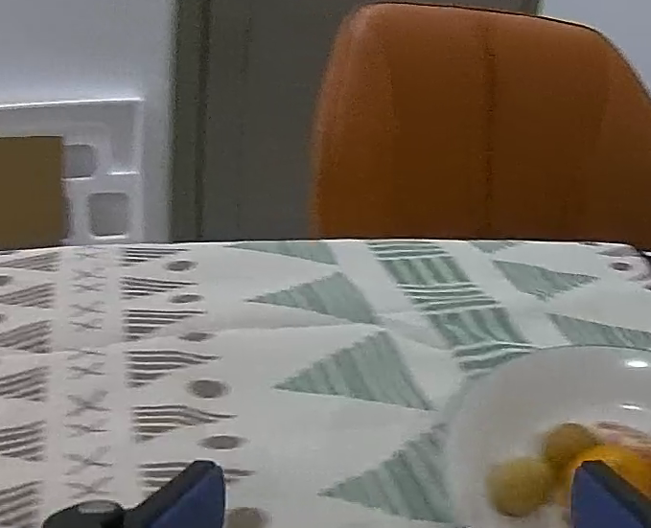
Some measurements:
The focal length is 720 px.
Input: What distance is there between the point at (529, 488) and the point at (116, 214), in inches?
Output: 60.3 inches
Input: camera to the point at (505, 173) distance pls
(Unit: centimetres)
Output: 81.9 centimetres
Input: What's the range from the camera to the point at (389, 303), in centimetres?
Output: 44.7 centimetres
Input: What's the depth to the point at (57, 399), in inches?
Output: 13.4 inches
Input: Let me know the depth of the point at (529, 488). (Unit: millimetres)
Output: 283 millimetres
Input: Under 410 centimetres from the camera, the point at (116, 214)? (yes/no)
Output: Yes
